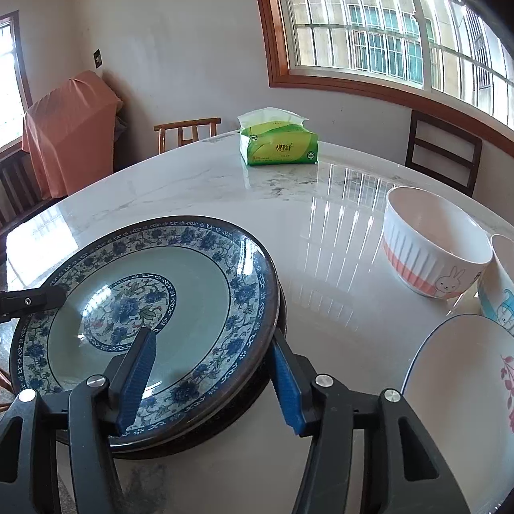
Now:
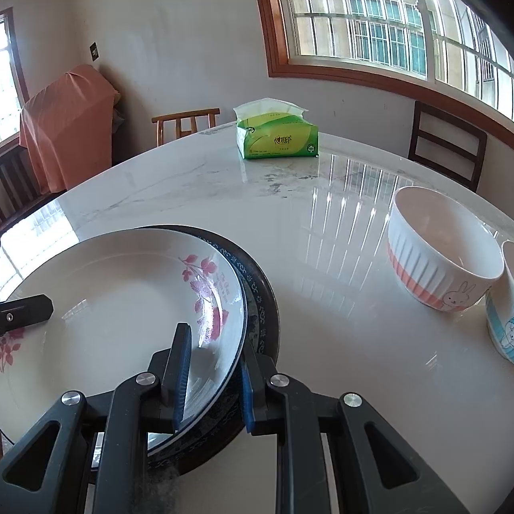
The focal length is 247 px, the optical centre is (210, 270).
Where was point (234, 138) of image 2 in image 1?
[236, 145]
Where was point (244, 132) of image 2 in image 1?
[247, 139]
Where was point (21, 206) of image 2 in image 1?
[22, 211]
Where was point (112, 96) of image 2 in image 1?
[114, 103]
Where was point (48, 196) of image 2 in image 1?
[49, 201]
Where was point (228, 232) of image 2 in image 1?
hidden
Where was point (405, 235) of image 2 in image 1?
[398, 227]
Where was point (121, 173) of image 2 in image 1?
[123, 179]
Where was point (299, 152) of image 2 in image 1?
[299, 159]
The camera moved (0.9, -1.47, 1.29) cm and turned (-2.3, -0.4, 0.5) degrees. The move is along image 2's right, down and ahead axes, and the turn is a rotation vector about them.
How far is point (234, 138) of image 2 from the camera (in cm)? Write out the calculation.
Match in image 1: (236, 145)
Lens distortion: too large to triangulate
Estimated depth ~ 49.5 cm
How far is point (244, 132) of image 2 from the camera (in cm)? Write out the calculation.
Match in image 1: (247, 139)
Lens distortion: too large to triangulate
Estimated depth ~ 35.4 cm
